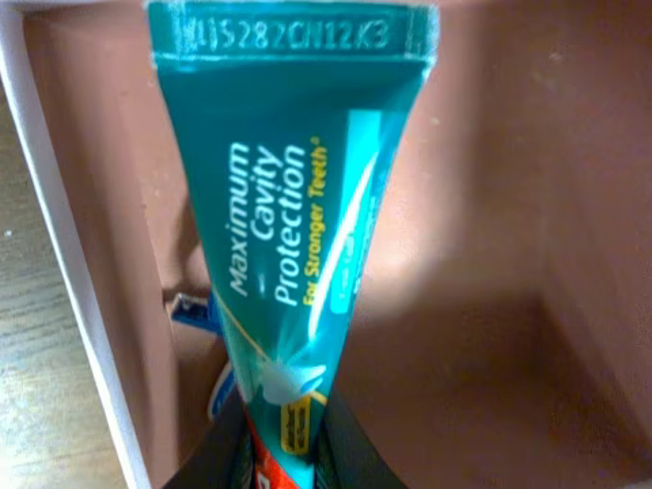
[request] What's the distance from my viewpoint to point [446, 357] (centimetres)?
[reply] 24
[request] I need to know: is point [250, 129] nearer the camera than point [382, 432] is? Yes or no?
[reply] yes
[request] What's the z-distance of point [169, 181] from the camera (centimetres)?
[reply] 18
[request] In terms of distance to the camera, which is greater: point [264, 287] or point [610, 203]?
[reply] point [610, 203]
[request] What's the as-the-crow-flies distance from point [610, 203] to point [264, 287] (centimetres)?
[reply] 18
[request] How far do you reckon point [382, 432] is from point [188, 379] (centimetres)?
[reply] 10
